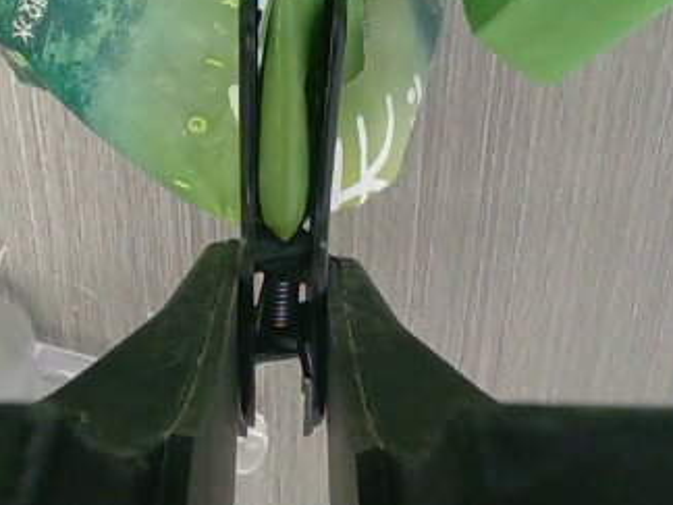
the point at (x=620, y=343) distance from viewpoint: 48 centimetres
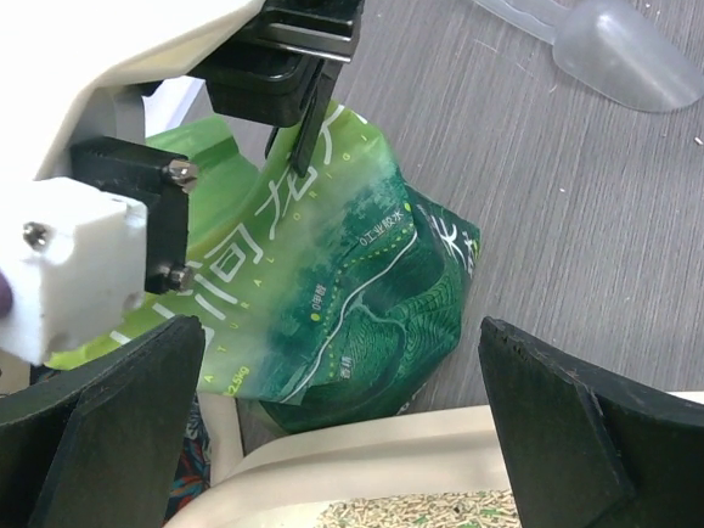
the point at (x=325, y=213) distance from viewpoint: 25 centimetres
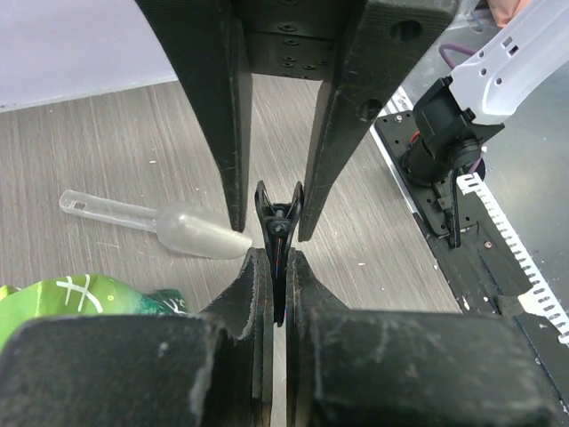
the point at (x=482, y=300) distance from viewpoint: 43 centimetres
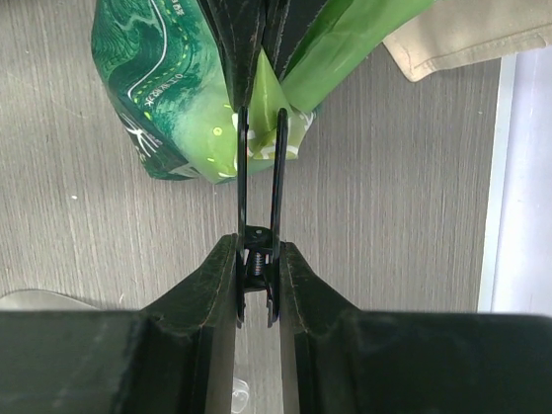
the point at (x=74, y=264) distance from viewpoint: 32 centimetres
